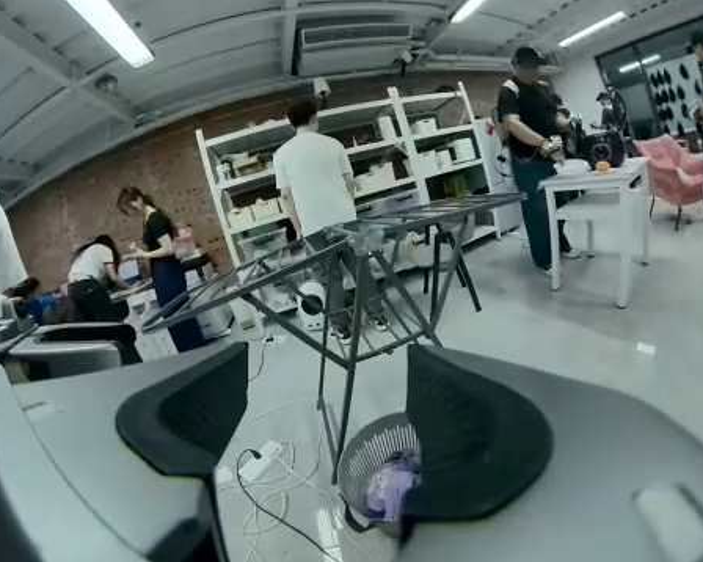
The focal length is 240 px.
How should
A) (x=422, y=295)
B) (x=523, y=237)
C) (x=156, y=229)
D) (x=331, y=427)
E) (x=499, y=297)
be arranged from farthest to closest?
(x=523, y=237) → (x=422, y=295) → (x=499, y=297) → (x=156, y=229) → (x=331, y=427)

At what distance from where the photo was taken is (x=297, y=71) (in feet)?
6.720

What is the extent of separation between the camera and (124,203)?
4.043 feet

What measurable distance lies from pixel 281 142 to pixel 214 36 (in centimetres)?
132.4

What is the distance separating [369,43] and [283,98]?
1.197 metres

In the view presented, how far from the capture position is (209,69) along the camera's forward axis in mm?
1660

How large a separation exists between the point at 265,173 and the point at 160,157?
5.011 ft

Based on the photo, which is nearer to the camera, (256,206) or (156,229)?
(156,229)

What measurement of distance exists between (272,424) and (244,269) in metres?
0.838

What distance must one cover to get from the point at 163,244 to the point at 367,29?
2771 mm

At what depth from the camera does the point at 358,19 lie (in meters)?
1.546

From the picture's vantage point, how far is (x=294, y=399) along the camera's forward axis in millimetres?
1321

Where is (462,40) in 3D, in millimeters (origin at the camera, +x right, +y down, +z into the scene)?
(1802, -3405, 2271)

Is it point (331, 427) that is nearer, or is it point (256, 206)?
point (331, 427)

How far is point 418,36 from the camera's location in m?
2.081

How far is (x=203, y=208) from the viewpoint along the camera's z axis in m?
2.308

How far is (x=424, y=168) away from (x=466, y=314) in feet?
4.985

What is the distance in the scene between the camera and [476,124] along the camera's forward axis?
2312mm

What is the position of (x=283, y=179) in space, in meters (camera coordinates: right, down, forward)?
(-0.429, -0.634, 1.365)

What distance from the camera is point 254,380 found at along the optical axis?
1.530 m

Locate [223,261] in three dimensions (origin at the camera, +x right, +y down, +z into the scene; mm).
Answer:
(-1483, -188, 2531)

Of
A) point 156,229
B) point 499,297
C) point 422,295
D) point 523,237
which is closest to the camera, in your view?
point 156,229
